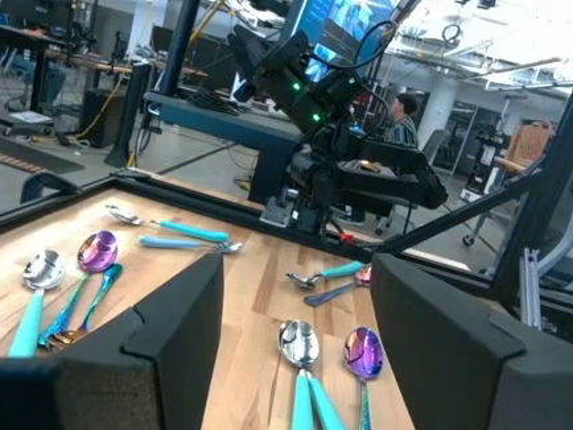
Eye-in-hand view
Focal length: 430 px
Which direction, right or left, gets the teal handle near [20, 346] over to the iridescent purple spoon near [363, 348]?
Right.
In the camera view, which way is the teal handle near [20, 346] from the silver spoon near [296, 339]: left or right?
Left.
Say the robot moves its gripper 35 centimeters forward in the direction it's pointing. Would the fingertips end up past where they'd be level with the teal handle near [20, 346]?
Yes.
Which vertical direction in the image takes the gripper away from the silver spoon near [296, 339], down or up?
Up.
